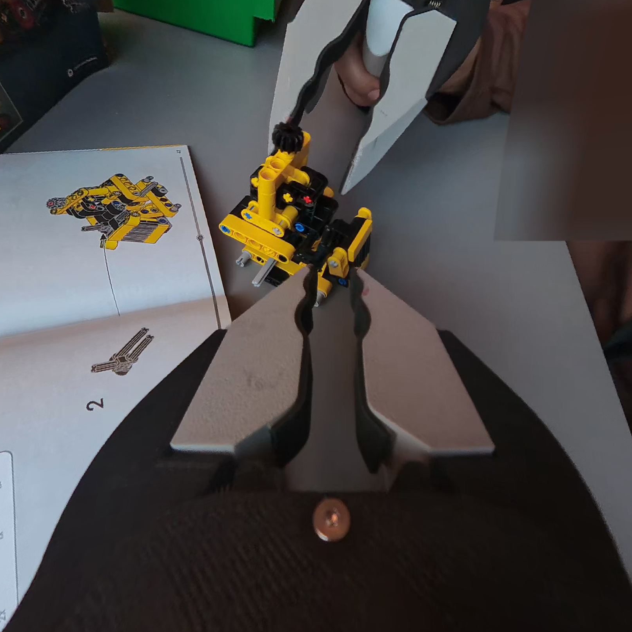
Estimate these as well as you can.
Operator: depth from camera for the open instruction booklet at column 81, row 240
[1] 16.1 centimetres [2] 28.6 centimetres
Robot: [1]
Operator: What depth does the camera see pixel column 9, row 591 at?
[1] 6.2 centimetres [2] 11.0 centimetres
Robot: [2]
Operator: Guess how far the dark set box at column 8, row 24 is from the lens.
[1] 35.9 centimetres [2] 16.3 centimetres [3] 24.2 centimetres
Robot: [2]
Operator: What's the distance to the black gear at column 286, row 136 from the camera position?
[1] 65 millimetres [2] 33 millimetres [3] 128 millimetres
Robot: [3]
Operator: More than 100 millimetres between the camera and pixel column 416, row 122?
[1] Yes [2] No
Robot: [1]
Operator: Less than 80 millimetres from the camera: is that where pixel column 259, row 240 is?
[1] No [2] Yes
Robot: [1]
